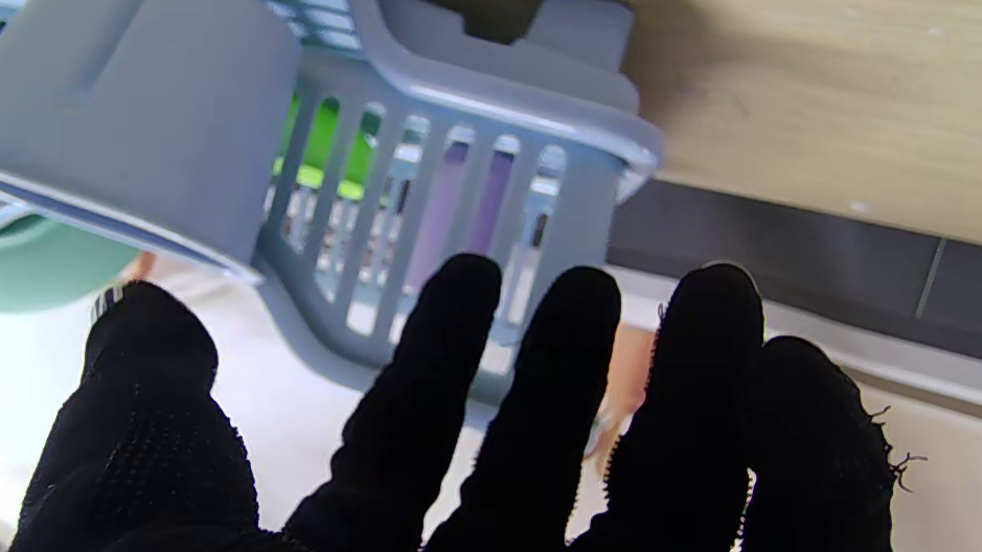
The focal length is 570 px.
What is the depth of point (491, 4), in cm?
28.5
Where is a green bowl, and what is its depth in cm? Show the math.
Pixel: (41, 263)
Edge pixels: (14, 221), (41, 308)
Apparent size = √((41 − 14)² + (308 − 221)²) = 91 px
Actual size ≈ 4.6 cm
Distance = focal length × actual size / apparent size = 570 × 4.6 / 91 = 28.8 cm
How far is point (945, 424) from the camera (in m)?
0.489
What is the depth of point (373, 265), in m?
0.255
